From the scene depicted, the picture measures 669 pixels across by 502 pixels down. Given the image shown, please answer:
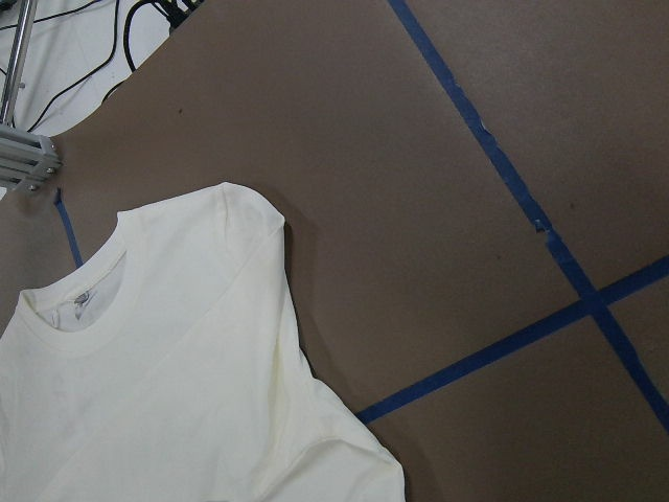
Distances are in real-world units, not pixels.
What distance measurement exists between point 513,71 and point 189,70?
0.977ft

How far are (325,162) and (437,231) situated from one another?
109 millimetres

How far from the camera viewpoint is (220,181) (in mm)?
434

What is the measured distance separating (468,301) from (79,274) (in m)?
0.397

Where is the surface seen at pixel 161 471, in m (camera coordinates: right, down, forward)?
(-0.153, 0.195, 0.424)

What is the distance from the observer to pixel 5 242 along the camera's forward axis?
0.567 metres

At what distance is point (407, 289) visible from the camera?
0.347m

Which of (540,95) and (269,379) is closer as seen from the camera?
(540,95)

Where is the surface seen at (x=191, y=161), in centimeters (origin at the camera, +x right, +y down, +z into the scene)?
(-13.4, -8.2, 45.1)

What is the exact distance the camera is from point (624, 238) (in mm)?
290

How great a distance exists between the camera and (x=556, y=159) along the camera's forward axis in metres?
0.311

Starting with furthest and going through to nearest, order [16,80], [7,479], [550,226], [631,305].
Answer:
[16,80] > [7,479] > [550,226] > [631,305]

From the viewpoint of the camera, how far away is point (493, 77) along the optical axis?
13.16 inches

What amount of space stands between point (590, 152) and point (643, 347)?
0.400ft

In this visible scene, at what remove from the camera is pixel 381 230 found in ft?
1.183

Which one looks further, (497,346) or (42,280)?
(42,280)

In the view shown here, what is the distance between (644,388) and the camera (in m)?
0.278

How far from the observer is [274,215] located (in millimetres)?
394

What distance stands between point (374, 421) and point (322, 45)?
30.0 cm

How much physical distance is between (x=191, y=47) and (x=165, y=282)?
0.227 meters

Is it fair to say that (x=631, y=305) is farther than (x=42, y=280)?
No

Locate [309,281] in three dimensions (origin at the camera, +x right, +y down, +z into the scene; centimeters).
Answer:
(-2.1, 2.6, 38.4)

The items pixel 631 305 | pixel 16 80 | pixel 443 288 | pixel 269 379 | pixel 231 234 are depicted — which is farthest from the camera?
pixel 16 80
